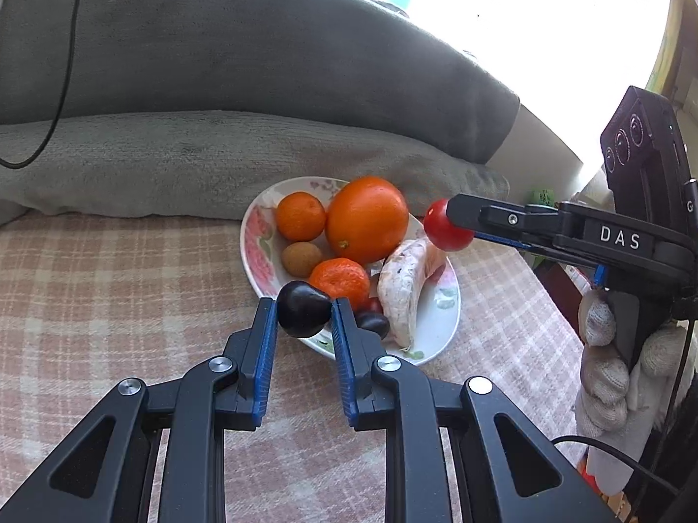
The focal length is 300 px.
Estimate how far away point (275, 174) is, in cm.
24.3
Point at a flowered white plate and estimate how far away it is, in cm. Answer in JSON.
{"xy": [257, 241], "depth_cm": 20.0}
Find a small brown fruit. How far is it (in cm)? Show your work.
Location: (302, 258)
Edge pixels: (287, 272), (313, 243)
Apparent span = sqrt((313 - 287)^2 + (272 - 243)^2) = 39 px
Physical span: about 2.7 cm
Depth = focal length * physical span / apparent span = 300 * 2.7 / 39 = 20.8 cm
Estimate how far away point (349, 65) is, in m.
0.234
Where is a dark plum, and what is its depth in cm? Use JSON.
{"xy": [303, 308], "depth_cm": 12.1}
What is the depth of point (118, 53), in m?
0.158
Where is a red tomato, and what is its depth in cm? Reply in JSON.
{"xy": [446, 226], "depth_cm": 15.8}
